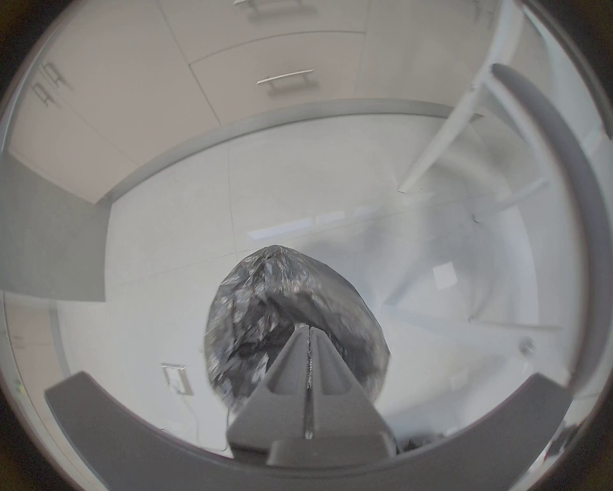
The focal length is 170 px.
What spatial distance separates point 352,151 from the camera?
51.0cm

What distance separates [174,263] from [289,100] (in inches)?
25.48

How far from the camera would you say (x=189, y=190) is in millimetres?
510

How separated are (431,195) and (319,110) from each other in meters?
0.511

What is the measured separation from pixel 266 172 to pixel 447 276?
2.163ft

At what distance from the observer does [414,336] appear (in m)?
0.375

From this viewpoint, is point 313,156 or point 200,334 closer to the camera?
point 200,334

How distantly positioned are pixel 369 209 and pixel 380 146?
0.271 metres

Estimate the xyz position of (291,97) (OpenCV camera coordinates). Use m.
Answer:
(-0.047, -0.464, 0.409)

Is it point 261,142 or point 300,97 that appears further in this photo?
point 261,142

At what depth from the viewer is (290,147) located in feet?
1.721

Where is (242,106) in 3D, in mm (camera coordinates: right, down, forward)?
(-198, -431, 398)

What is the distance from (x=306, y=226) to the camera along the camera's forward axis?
0.460 m

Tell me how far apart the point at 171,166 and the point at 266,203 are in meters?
0.513

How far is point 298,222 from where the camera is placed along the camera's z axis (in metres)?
0.463

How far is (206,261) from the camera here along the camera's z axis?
17.75 inches

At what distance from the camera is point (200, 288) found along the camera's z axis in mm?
432

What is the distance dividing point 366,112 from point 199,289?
90.3cm

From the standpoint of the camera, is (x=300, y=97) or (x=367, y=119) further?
(x=367, y=119)

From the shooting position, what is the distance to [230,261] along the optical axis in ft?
1.467

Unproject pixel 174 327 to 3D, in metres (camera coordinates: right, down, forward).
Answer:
(-0.425, 0.262, 0.406)
